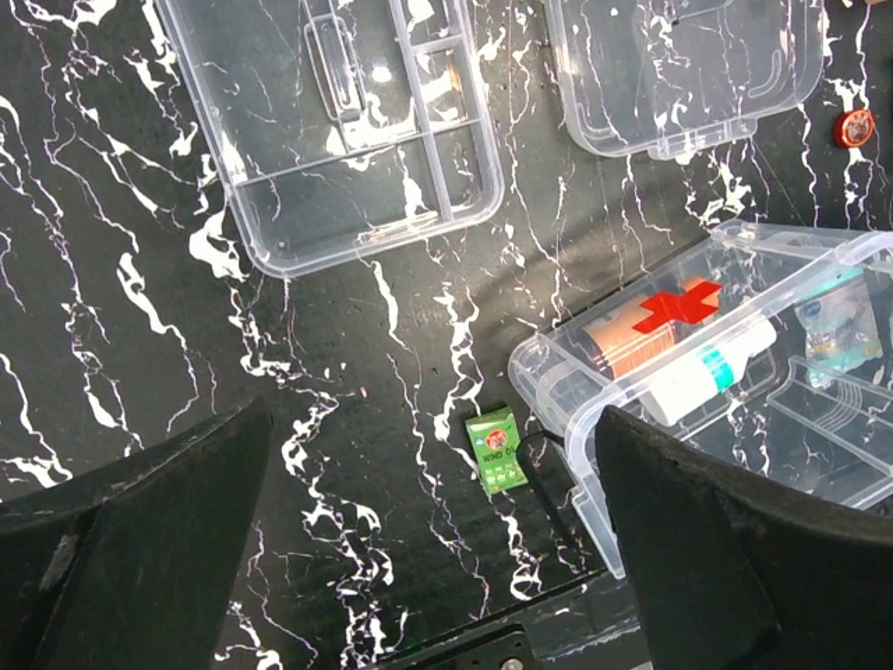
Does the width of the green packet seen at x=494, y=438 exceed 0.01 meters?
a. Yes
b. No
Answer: a.
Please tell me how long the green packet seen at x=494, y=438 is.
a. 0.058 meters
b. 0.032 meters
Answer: a.
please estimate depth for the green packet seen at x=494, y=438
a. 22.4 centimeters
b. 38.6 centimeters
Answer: b.
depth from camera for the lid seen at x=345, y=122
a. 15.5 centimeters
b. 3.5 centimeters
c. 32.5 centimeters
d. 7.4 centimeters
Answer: c.
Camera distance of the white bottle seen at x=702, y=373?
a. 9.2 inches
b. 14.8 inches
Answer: b.
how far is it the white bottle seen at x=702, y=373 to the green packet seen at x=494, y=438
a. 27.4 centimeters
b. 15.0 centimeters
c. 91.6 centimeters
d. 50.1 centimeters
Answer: b.
